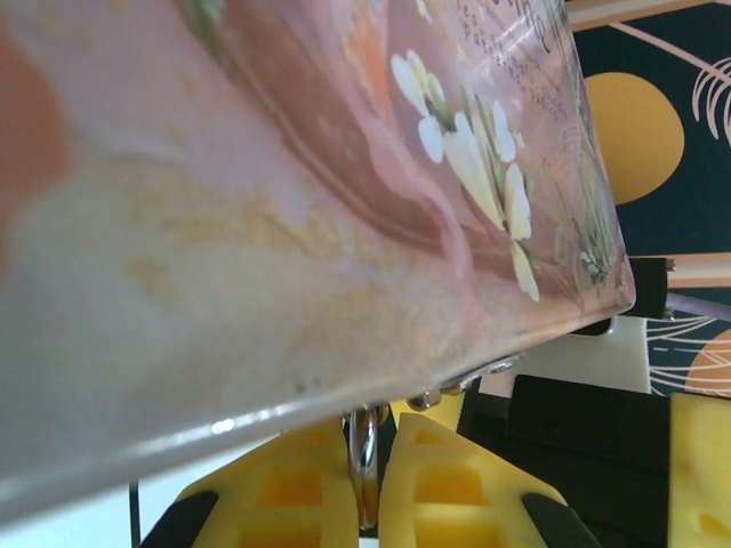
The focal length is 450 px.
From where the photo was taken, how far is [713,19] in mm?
549

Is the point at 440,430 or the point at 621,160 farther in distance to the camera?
the point at 621,160

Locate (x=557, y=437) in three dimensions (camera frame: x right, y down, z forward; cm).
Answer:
(6.6, 5.5, 15.3)

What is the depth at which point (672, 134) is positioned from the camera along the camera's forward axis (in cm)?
56.7

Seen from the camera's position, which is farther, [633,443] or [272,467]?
[633,443]

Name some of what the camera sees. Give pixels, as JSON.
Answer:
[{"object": "padlock", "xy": [362, 475]}]

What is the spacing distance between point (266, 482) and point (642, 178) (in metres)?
0.654

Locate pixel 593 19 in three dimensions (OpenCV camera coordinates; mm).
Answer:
(307, -342, 596)

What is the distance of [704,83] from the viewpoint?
1.817ft

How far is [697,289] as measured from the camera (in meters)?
0.560

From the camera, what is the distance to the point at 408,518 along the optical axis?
0.189 ft

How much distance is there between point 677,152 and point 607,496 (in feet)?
1.904

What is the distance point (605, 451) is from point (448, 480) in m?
0.102

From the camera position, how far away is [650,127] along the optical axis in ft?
1.889

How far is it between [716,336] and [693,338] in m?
0.024

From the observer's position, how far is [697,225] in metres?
0.559

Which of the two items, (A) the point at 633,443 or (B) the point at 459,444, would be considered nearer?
(B) the point at 459,444

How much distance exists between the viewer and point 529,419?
0.159 meters
